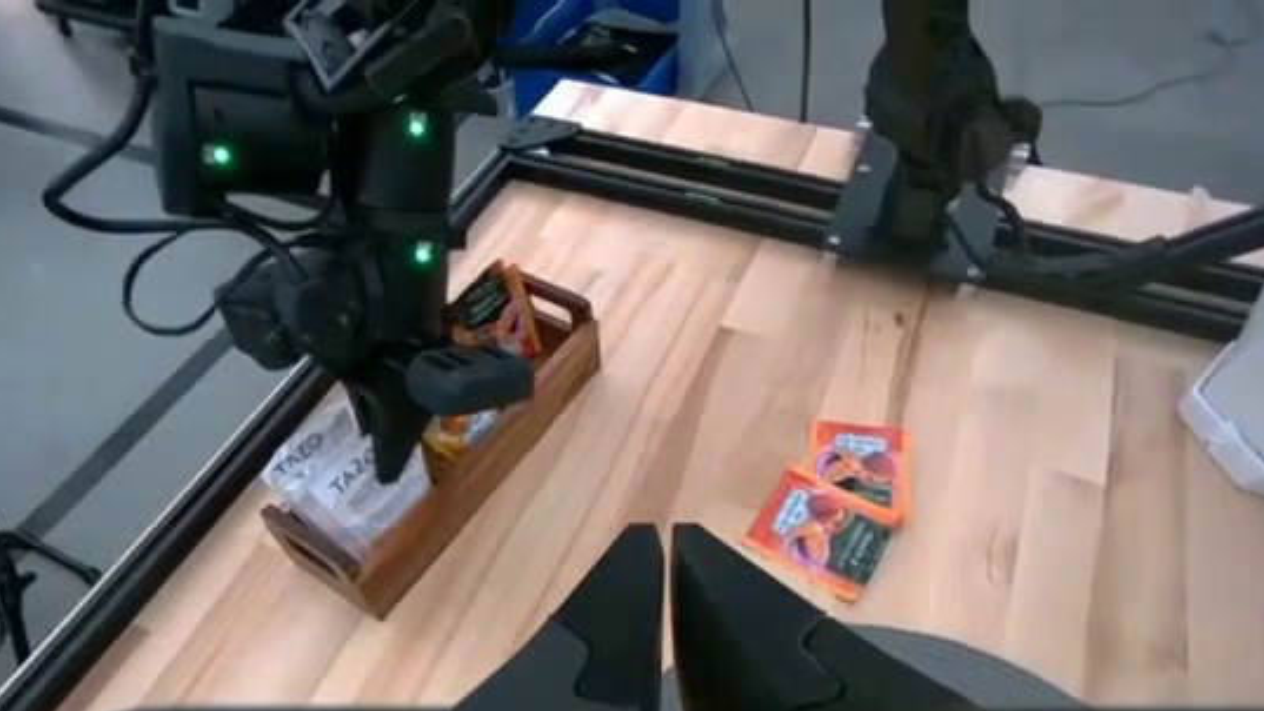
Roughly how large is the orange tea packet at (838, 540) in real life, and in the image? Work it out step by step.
Physical size ≈ 7.6 cm
Edges: (768, 502), (880, 563)
Size in pixels = sqrt((880 - 768)^2 + (563 - 502)^2) = 128 px
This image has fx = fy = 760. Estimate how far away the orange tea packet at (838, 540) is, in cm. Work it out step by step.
Distance = focal length * physical size / size in pixels = 760 * 7.6 / 128 = 45.1 cm
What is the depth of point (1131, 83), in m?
2.323
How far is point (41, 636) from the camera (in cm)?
137.4
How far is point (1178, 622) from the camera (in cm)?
42.9
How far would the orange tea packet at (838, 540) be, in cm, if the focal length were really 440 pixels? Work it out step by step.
Distance = focal length * physical size / size in pixels = 440 * 7.6 / 128 = 26.1 cm
